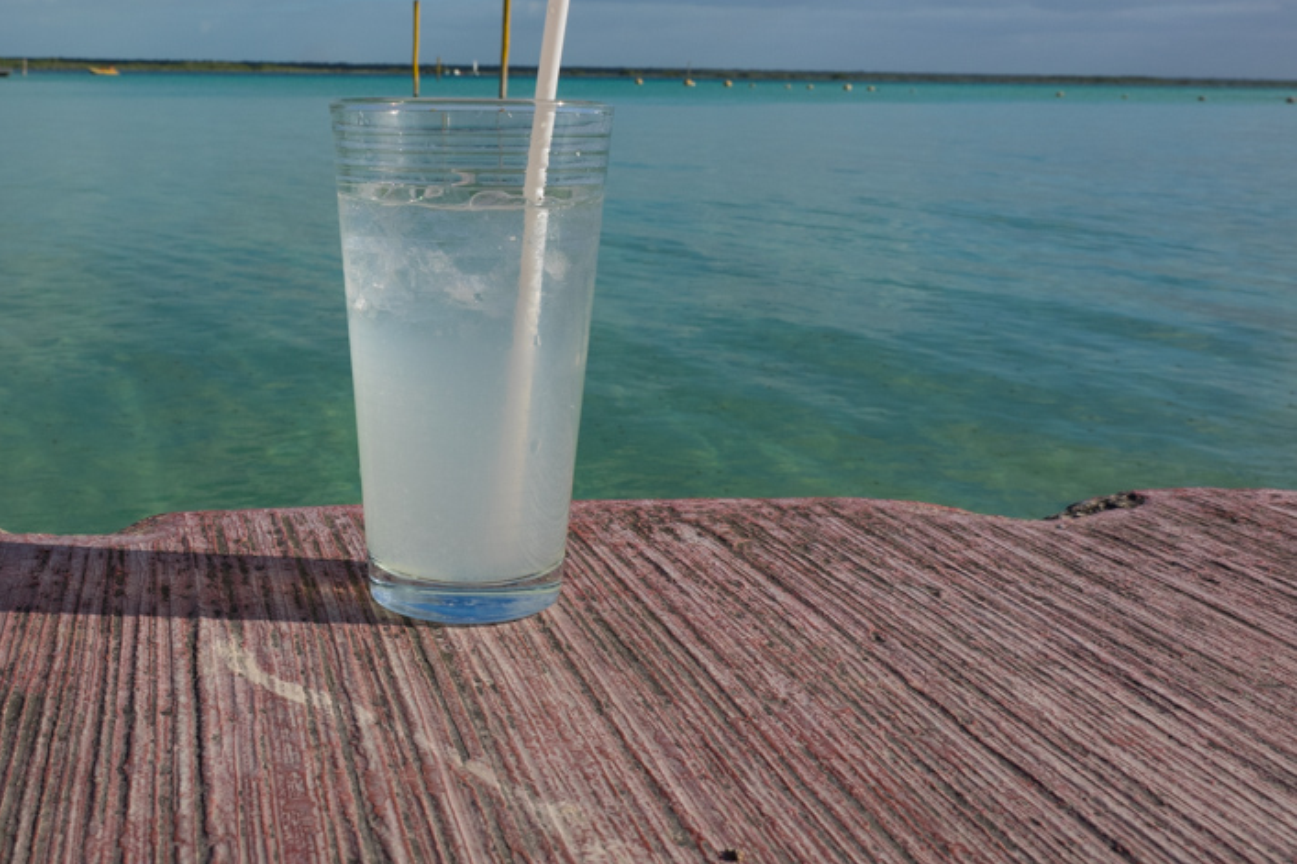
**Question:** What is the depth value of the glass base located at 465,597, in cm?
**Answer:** 39.4 centimeters

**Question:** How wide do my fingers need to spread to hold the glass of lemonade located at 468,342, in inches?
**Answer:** 2.7 inches

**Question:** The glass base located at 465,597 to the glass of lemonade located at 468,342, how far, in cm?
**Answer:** 7.4 centimeters

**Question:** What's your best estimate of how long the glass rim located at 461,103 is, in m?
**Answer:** 0.081 meters

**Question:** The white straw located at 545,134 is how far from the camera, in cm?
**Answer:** 38.6 centimeters

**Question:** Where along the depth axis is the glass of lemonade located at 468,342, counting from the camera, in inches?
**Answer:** 15.7 inches

